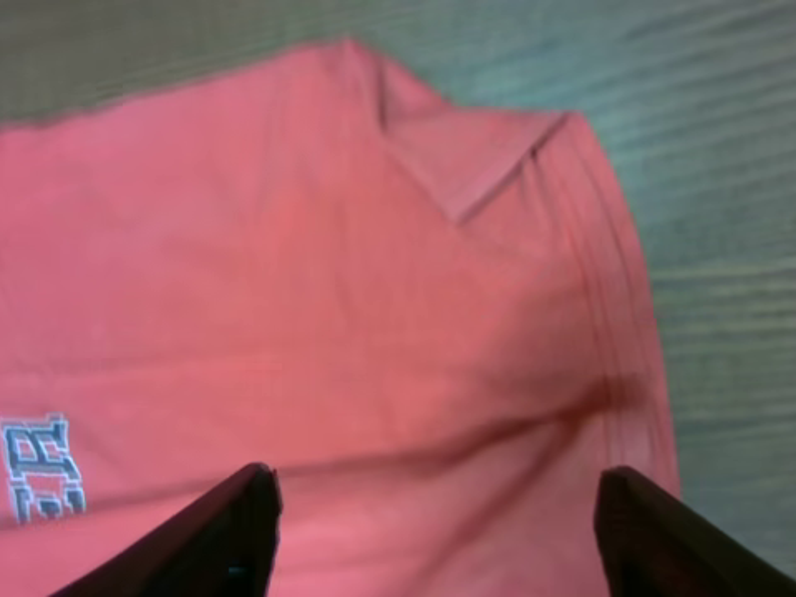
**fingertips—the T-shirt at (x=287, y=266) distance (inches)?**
8.4 inches.

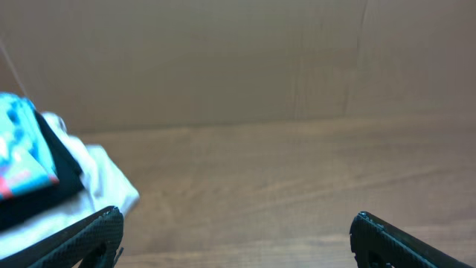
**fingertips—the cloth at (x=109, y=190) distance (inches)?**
13.6 inches.

